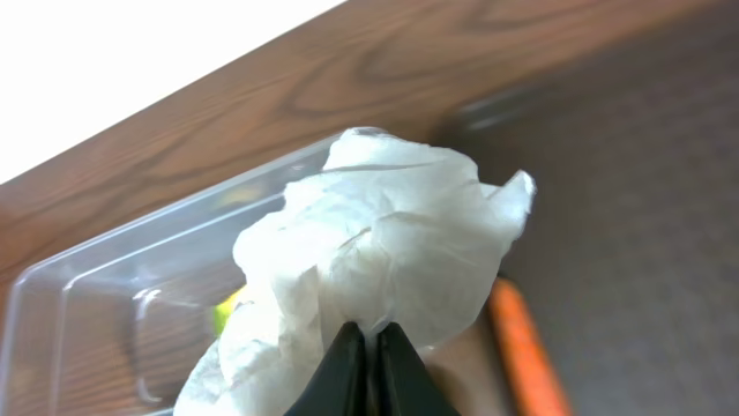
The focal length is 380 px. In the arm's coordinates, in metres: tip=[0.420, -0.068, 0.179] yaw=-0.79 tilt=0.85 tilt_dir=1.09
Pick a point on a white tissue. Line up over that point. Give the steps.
White tissue: pixel (378, 252)
Spot straight below the gripper: (456, 342)
Error right in the image ≈ 0.006 m, after correcting for the viewing angle (in raw pixels, the point is left of the landing spot)
Error up in the image ≈ 0.020 m
Image right, in the arm's axes = (cos(yaw), sin(yaw)) = (cos(-0.79), sin(-0.79)) = (0.704, -0.710)
Image up, in the arm's axes = (-sin(yaw), cos(yaw)) = (0.710, 0.704)
Move = error right * image right + error up * image up = 0.006 * (0.704, -0.710) + 0.020 * (0.710, 0.704) = (0.018, 0.010) m
Target = tip + move = (0.420, -0.068) + (0.018, 0.010) = (0.438, -0.058) m
Distance to move = sqrt(0.018^2 + 0.010^2) = 0.021 m
Lined up before moving (within 0.02 m)? 0.021 >= 0.02, so no
